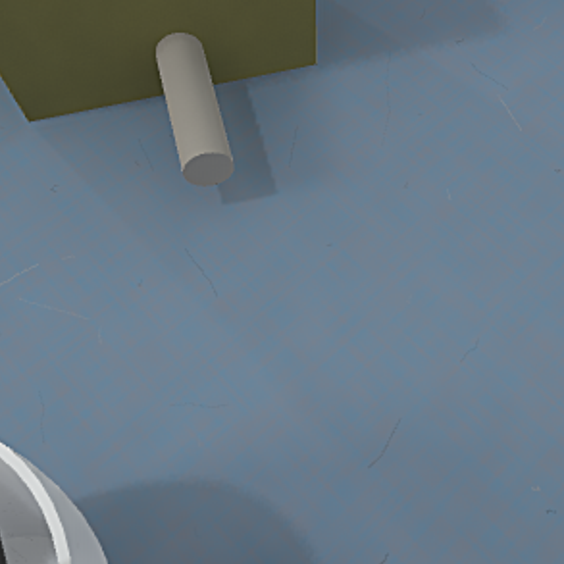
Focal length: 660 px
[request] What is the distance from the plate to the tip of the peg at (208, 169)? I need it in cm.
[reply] 4.7
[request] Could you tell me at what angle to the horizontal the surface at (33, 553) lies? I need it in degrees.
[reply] 0
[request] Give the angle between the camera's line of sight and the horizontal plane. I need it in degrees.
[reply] 62
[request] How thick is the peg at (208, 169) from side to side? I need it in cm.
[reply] 1.5
